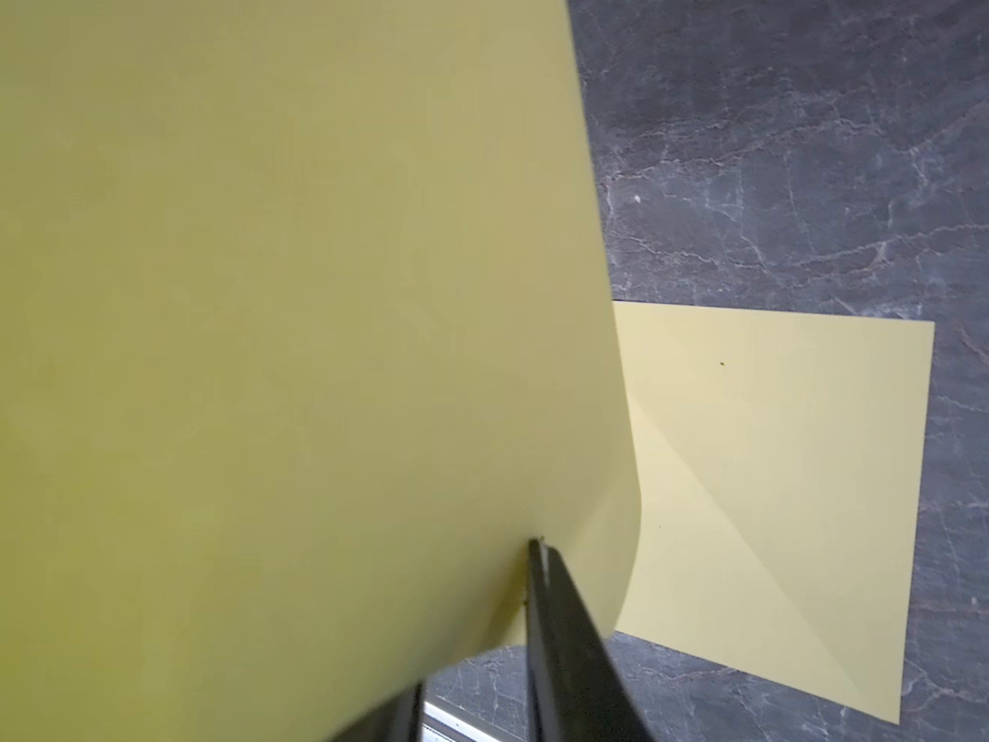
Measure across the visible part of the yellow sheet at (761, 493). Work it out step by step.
Real size ≈ 19.0 cm
Endpoints: (750, 672), (774, 312)
Apparent size = √((774 − 750)² + (672 − 312)²) = 361 px
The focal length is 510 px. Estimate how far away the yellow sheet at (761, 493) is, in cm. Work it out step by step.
Depth = focal length × real size / apparent size = 510 × 19.0 / 361 = 26.8 cm
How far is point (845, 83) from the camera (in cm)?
26.0
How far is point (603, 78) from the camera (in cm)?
31.0
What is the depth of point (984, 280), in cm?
24.1
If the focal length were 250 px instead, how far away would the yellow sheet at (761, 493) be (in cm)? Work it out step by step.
Depth = focal length × real size / apparent size = 250 × 19.0 / 361 = 13.2 cm
